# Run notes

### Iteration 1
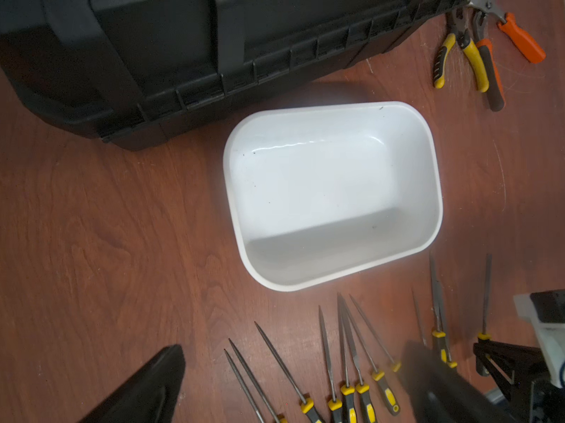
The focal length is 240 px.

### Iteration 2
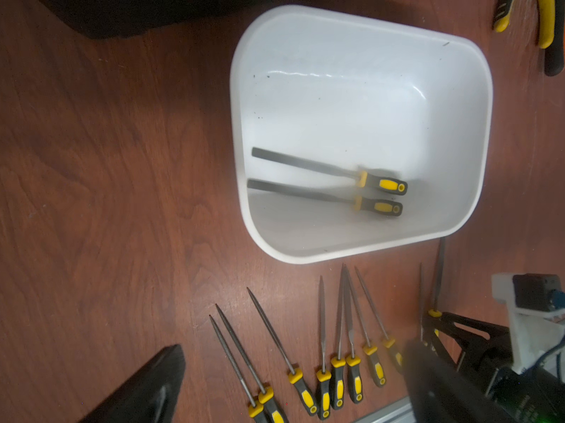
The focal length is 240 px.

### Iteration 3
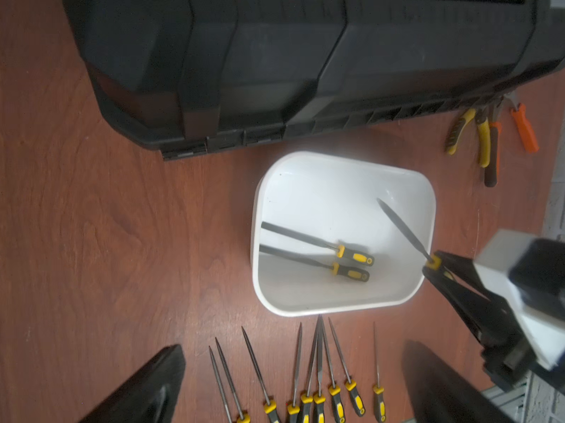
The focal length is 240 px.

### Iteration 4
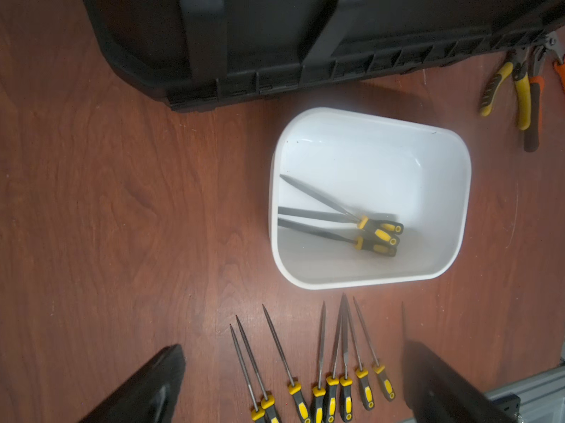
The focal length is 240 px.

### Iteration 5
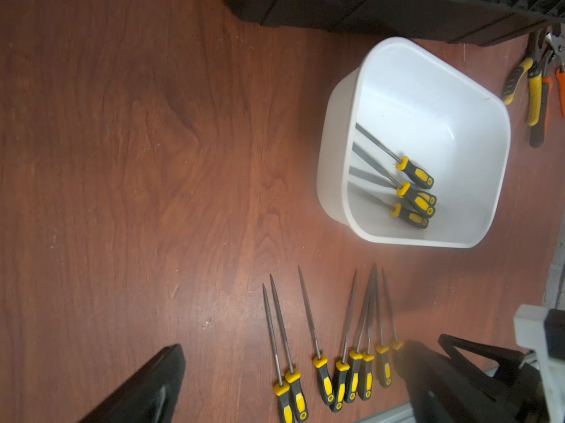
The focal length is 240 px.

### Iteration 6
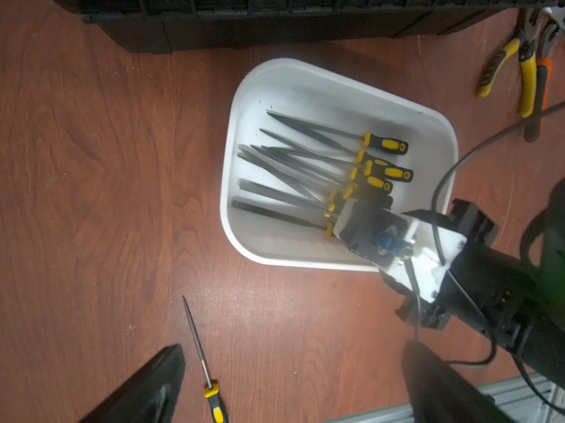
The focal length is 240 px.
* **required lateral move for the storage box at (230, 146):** left
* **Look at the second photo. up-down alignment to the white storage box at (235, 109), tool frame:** up by 3.0 in
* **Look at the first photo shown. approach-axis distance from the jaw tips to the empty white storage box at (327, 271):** 5.4 in
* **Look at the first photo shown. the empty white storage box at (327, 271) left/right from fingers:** right by 1.4 in
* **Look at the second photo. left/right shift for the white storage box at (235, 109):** left by 1.5 in
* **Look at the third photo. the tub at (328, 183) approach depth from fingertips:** 9.7 in
